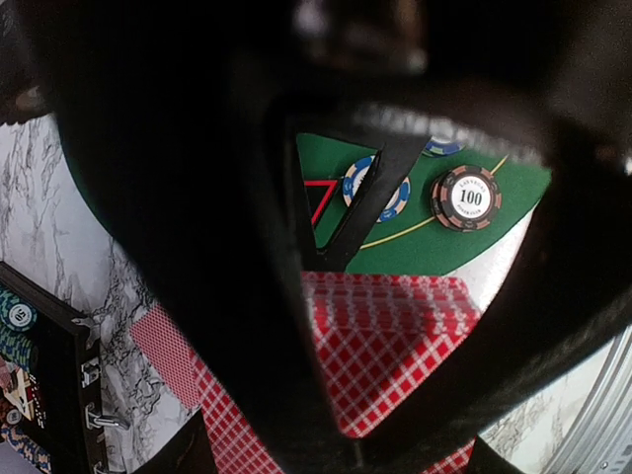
What distance separates the red-backed card at pixel <395, 356> from the camera (inches)? No need to be exact. Leave out the unit.
Answer: 2
What distance separates the red-rimmed triangle at pixel <318, 197> from the camera (inches)? No need to be exact. Leave out the unit.
Answer: 8
What distance separates the spot at pixel <435, 155> from the camera (inches)? No need to be exact. Leave out the unit.
Answer: 8
